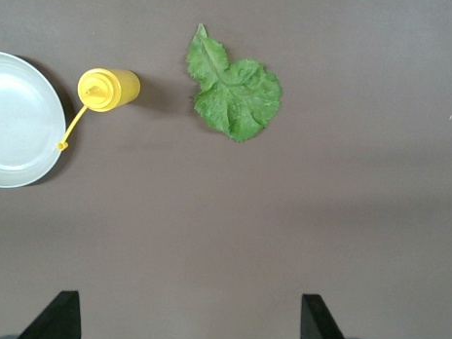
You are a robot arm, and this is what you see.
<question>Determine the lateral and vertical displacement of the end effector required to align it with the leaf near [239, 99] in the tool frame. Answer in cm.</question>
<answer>right by 4.4, up by 10.9</answer>
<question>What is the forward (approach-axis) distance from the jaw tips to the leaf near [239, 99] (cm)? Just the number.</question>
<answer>39.3</answer>
